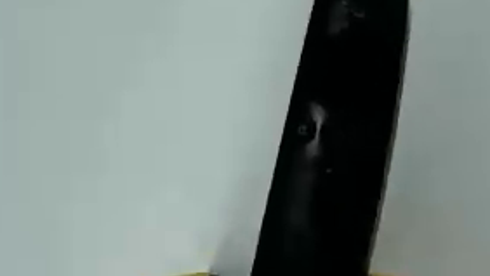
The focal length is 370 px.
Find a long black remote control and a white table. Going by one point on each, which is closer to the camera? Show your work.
Long black remote control: at (329, 160), depth ≈ 12.4 cm
White table: at (70, 47), depth ≈ 15.1 cm
Depths: 12.4 < 15.1
Answer: long black remote control
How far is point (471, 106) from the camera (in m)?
0.140
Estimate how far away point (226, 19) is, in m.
0.152
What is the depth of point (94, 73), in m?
0.147
